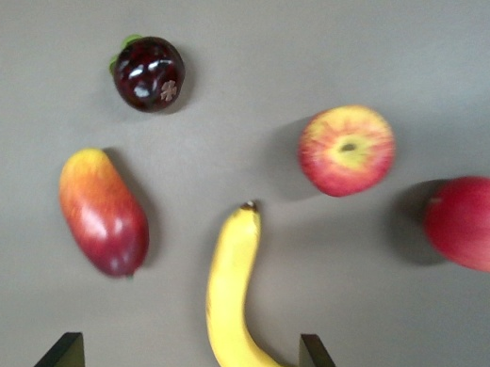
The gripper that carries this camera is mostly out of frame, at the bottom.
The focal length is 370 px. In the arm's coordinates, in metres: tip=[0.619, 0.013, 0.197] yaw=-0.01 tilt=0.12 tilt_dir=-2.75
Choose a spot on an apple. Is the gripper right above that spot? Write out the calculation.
Apple: pixel (346, 153)
Where the gripper would land: (223, 258)
Gap right in the picture ≈ 0.097 m
Gap up in the picture ≈ 0.090 m
Picture right, in the arm's axes = (cos(yaw), sin(yaw)) = (cos(-0.01), sin(-0.01)) = (1.000, -0.010)
Picture up, in the arm's axes = (-sin(yaw), cos(yaw)) = (0.010, 1.000)
Move = gap right × picture right + gap up × picture up = 0.097 × (1.000, -0.010) + 0.090 × (0.010, 1.000) = (0.098, 0.089) m
Goal = tip + move = (0.619, 0.013) + (0.098, 0.089) = (0.717, 0.102) m
Distance to move = √(0.098² + 0.089²) = 0.132 m
Lined up (within 0.02 m)? 0.132 ≥ 0.02, so no
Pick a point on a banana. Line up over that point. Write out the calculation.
Banana: pixel (247, 365)
Where the gripper would land: (223, 258)
Gap right in the picture ≈ 0.021 m
Gap up in the picture ≈ -0.108 m
Picture right, in the arm's axes = (cos(yaw), sin(yaw)) = (cos(-0.01), sin(-0.01)) = (1.000, -0.010)
Picture up, in the arm's axes = (-sin(yaw), cos(yaw)) = (0.010, 1.000)
Move = gap right × picture right + gap up × picture up = 0.021 × (1.000, -0.010) + (-0.108) × (0.010, 1.000) = (0.020, -0.108) m
Goal = tip + move = (0.619, 0.013) + (0.020, -0.108) = (0.639, -0.095) m
Distance to move = √(0.020² + (-0.108)²) = 0.110 m
Already lined up (within 0.02 m)? 0.110 ≥ 0.02, so no
